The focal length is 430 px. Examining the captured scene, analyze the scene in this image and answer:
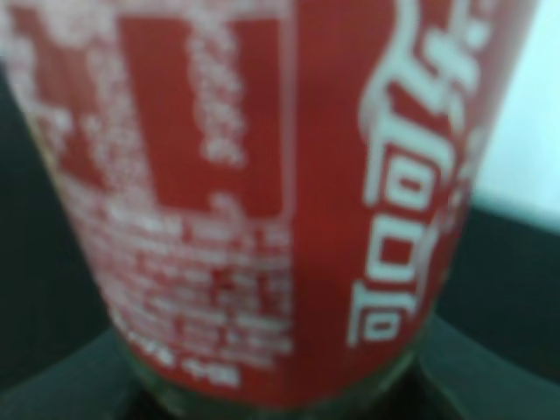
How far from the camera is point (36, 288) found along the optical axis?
21.6 cm

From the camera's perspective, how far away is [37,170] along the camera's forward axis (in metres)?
0.295

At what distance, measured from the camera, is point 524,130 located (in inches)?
10.38

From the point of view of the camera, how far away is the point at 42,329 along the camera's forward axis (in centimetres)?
19.8

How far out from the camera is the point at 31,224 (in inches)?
9.96

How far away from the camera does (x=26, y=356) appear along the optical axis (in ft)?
0.617

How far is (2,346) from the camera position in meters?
0.188

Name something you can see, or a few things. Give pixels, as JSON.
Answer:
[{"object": "red label", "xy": [263, 193]}]

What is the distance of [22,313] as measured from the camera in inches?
8.04
